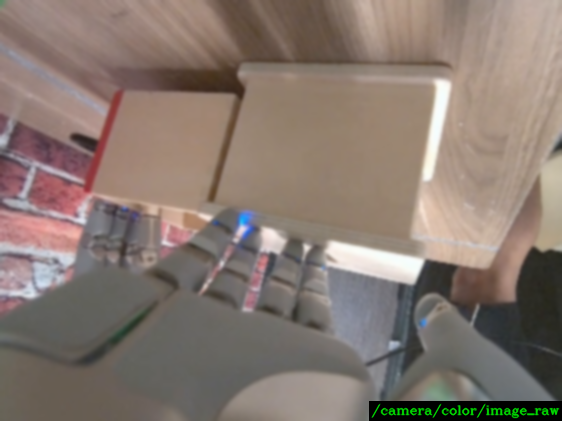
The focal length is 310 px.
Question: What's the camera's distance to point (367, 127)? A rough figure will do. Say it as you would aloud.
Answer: twenty centimetres

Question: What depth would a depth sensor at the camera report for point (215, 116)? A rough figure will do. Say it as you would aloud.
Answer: twenty-six centimetres

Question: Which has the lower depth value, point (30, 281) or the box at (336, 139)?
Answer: the box at (336, 139)

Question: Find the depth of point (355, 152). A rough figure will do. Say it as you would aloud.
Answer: twenty centimetres

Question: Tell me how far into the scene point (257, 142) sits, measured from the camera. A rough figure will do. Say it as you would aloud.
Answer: twenty-three centimetres

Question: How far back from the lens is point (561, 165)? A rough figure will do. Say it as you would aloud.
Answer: one hundred twenty-nine centimetres

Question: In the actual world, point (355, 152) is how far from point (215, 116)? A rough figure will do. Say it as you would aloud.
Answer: twelve centimetres

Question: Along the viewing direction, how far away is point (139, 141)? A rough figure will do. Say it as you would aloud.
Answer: twenty-eight centimetres

